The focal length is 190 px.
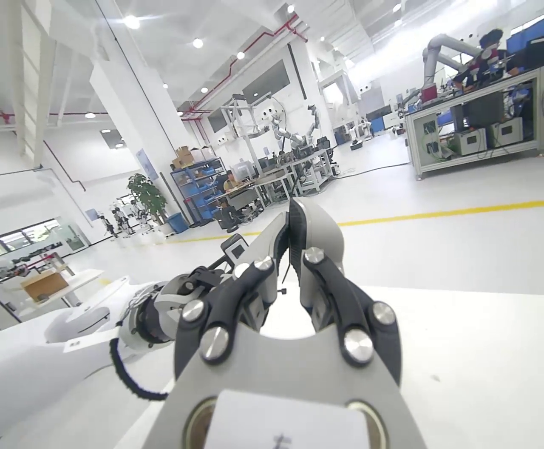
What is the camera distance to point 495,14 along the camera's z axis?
4.157 m

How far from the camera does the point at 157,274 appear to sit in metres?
2.935

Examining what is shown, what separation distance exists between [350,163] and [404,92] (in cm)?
269.9

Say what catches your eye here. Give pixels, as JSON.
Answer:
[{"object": "zip tie", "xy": [289, 265]}]

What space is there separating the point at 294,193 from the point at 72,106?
6.558 m

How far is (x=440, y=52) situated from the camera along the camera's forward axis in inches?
100.03

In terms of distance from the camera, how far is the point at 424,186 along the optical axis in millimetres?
2487

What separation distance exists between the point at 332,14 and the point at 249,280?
6.376 m

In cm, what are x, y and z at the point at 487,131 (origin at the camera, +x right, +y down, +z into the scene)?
(237.3, -93.7, 226.2)

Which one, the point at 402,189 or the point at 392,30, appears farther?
the point at 392,30

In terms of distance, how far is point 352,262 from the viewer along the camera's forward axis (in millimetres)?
1669

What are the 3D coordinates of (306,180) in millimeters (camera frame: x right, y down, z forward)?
(395, -632, 4132)

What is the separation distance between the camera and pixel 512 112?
2254 mm

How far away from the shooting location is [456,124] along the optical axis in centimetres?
259.5

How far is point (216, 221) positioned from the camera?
4699mm

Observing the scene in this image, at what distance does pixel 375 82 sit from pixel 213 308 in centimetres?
763.6

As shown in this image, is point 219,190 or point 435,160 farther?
point 219,190

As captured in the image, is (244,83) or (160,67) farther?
(244,83)
